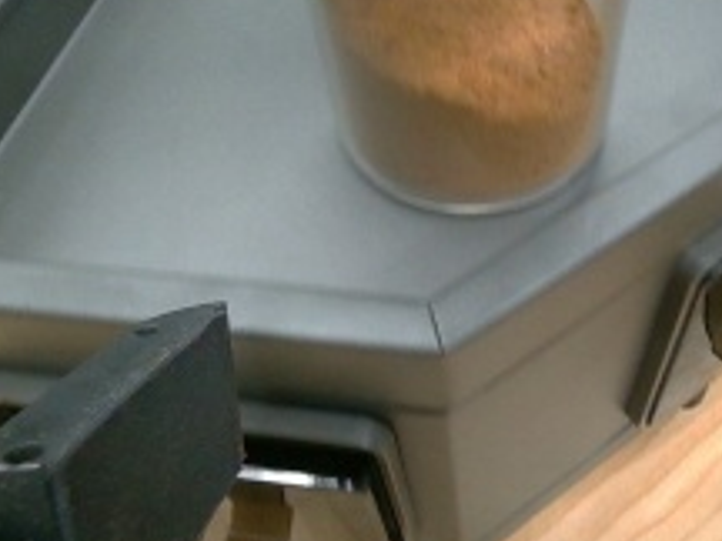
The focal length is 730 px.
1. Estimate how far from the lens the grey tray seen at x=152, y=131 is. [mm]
194 mm.
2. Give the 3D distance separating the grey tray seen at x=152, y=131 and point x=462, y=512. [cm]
12.1 cm.
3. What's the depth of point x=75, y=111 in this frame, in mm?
203 mm.
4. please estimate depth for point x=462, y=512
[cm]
15.7 cm.
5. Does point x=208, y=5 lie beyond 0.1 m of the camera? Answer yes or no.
Yes.
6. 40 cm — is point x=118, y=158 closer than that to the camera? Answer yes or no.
Yes.
